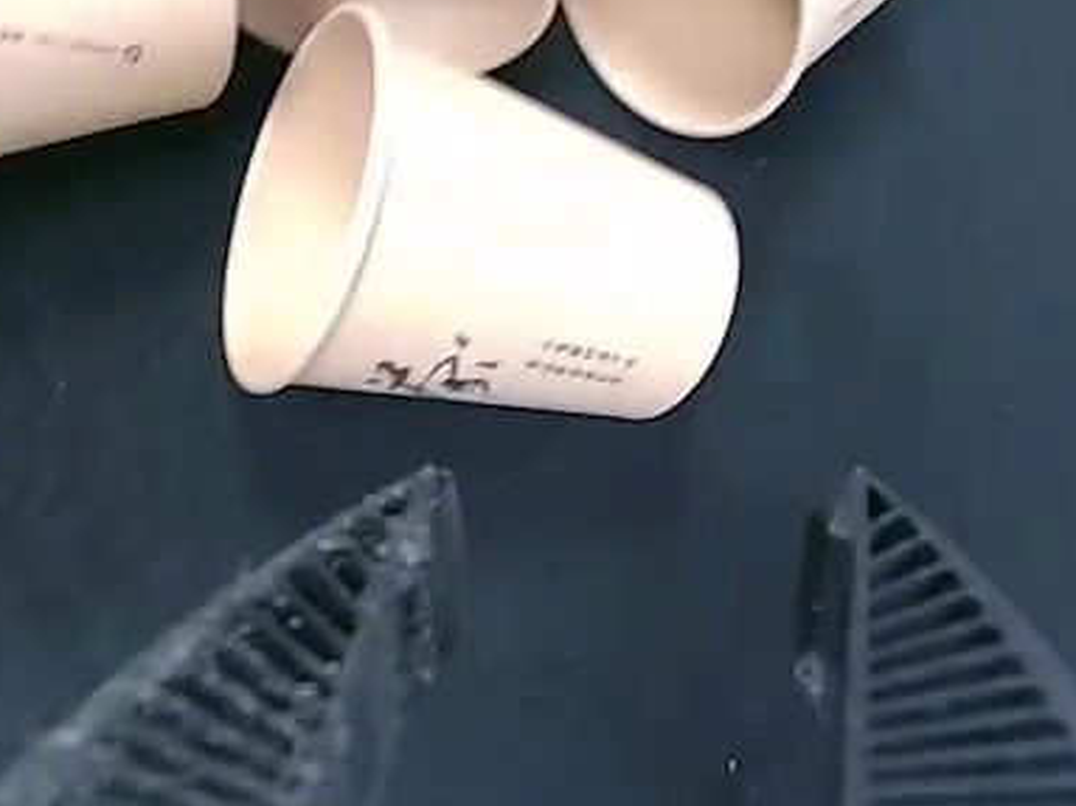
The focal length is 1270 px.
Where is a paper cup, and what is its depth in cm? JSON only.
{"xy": [442, 240], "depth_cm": 20.8}
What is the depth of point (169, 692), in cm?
9.7
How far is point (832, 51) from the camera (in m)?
0.329
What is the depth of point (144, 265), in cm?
25.7
